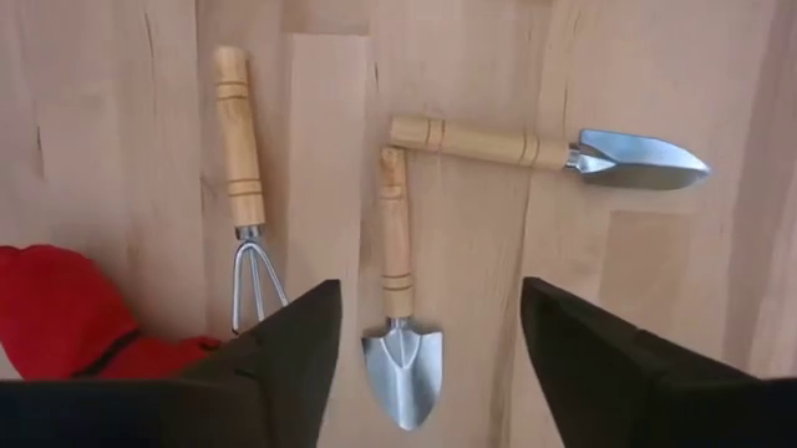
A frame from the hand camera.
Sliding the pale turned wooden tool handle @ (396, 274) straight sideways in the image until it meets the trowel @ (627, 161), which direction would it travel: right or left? right
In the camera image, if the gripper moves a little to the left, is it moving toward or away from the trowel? away from
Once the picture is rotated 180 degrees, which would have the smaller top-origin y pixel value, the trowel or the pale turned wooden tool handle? the pale turned wooden tool handle
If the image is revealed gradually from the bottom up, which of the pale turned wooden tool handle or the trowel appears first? the pale turned wooden tool handle
